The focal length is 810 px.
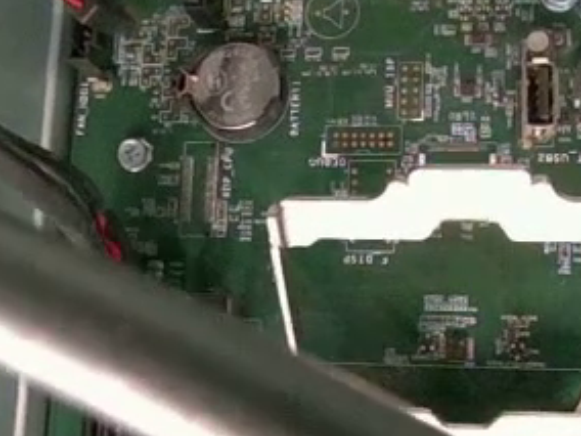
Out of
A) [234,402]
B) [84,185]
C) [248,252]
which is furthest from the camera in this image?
[248,252]

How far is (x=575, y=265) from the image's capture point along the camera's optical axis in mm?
164

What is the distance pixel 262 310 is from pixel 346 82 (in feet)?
0.176

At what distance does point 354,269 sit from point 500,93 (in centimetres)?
5.0

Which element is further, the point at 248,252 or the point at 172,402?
the point at 248,252

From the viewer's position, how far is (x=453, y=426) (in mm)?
156

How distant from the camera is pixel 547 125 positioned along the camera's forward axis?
0.515ft

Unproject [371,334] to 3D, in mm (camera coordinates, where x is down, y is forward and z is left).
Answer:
(25, 170, -17)

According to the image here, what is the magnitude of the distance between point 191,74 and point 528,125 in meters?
0.074

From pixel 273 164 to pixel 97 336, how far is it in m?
0.138

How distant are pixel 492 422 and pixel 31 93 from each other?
0.120 metres

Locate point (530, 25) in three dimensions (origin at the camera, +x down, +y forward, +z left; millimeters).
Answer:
(-42, 174, -53)

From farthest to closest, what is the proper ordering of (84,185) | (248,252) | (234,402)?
1. (248,252)
2. (84,185)
3. (234,402)

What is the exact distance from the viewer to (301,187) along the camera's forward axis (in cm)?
17.9

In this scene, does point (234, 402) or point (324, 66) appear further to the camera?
point (324, 66)

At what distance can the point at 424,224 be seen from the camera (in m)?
0.123

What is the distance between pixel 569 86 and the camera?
17.0 cm

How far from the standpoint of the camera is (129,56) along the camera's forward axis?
0.192 meters

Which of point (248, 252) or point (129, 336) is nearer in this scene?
point (129, 336)

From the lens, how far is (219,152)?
0.184 meters

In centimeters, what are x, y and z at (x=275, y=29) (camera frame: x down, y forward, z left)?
(-4.3, 18.7, 0.3)

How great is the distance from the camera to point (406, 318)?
169 millimetres
